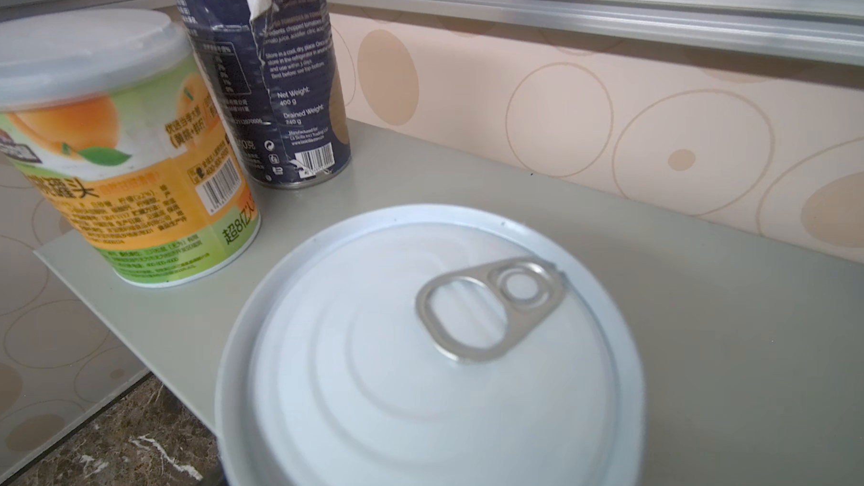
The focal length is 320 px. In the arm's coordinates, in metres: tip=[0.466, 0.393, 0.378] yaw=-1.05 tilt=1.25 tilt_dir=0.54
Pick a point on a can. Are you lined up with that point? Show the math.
Can: pixel (260, 37)
Where the gripper would land if lowered vertically: (405, 459)
Offset right in the picture ~ -0.063 m
Offset up in the picture ~ 0.144 m
Picture right, in the arm's axes = (cos(yaw), sin(yaw)) = (cos(-1.05), sin(-1.05)) = (0.498, -0.867)
Picture up, in the arm's axes = (-sin(yaw), cos(yaw)) = (0.867, 0.498)
Move = offset right * picture right + offset up * picture up = -0.063 * (0.498, -0.867) + 0.144 * (0.867, 0.498) = (0.093, 0.126) m
New position = tip + move = (0.466, 0.393) + (0.093, 0.126) = (0.559, 0.519) m
Distance to move = sqrt(0.093**2 + 0.126**2) = 0.157 m
Lined up (within 0.02 m)? 0.157 >= 0.02, so no
